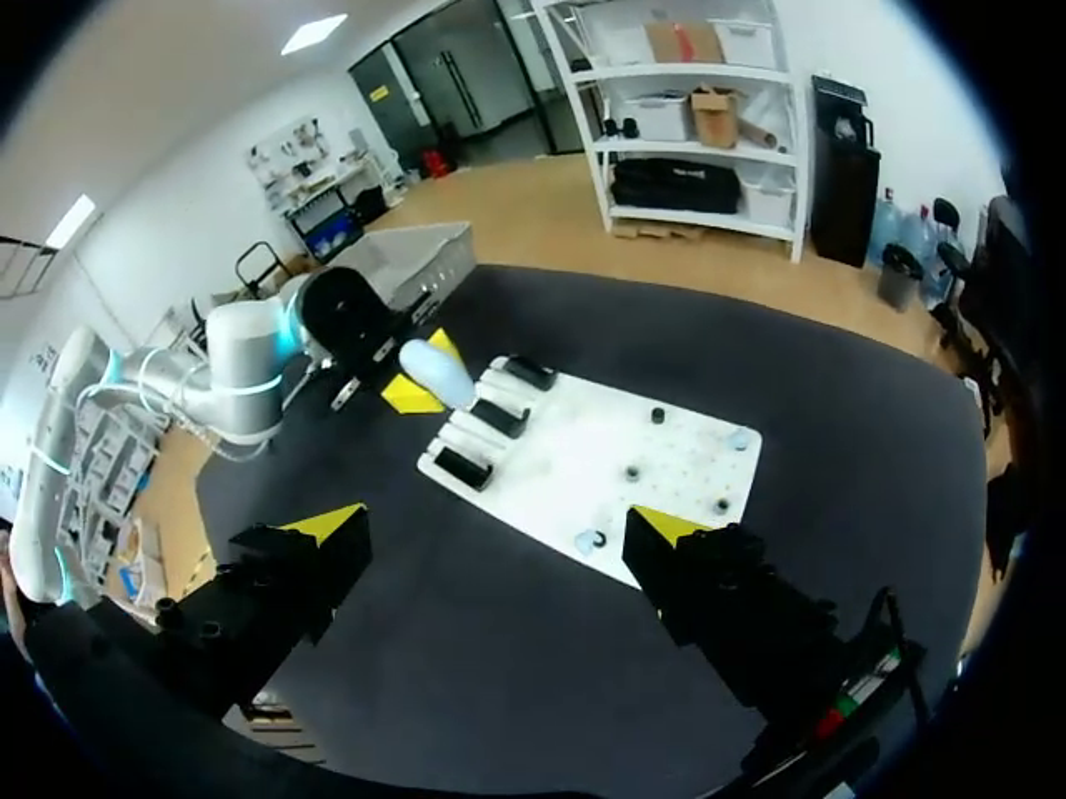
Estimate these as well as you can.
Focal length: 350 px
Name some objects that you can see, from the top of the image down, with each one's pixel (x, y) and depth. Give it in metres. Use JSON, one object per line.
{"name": "white storage box", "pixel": [662, 115], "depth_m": 1.181}
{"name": "white metal shelf", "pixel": [745, 150], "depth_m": 1.058}
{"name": "black bag", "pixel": [670, 183], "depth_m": 1.533}
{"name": "white storage box", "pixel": [768, 190], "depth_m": 1.198}
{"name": "white metal shelf", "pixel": [738, 222], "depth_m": 1.430}
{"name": "white board", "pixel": [588, 453], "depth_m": 0.302}

